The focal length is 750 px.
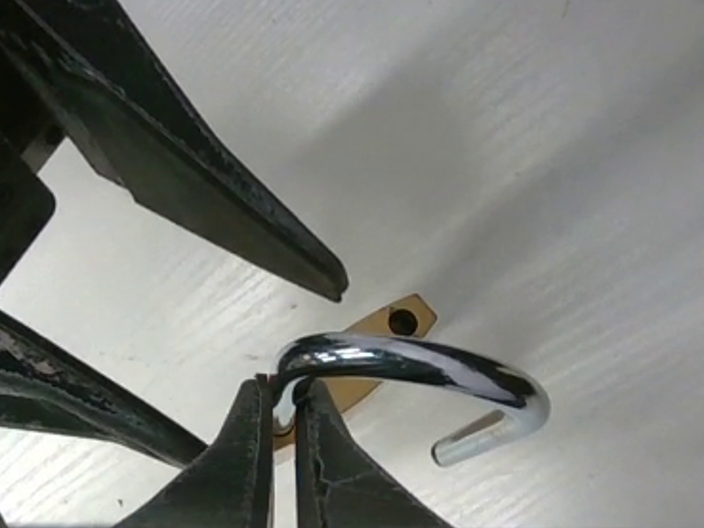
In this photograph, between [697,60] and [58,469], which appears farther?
[58,469]

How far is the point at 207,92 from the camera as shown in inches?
10.76

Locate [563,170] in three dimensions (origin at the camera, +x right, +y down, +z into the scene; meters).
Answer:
(0.062, -0.027, 0.228)

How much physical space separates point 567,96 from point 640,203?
0.125ft

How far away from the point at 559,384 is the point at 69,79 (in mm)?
162

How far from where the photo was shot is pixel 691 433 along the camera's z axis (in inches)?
8.40

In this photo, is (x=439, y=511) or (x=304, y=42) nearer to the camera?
(x=439, y=511)

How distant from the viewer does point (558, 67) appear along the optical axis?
229mm

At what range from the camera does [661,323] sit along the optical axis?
217mm

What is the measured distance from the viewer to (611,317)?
0.222 metres

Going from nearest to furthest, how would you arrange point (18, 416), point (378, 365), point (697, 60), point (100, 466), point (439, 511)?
point (378, 365) < point (18, 416) < point (697, 60) < point (439, 511) < point (100, 466)

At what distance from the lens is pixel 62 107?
0.492 feet

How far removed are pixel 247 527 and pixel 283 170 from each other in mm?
196

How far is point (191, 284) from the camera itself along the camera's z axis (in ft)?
0.900

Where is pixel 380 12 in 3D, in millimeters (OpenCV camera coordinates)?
(9, -82, 250)

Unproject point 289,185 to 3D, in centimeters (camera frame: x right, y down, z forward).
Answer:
(-2.2, -2.7, 26.0)

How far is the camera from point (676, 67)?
0.218 metres

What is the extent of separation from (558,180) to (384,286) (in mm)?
63

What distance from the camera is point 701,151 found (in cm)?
21.5

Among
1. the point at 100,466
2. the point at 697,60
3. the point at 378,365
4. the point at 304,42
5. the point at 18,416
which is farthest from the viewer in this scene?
the point at 100,466

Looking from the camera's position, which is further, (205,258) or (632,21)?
(205,258)

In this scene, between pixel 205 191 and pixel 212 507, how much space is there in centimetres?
8.1

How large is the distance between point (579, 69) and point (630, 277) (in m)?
0.063
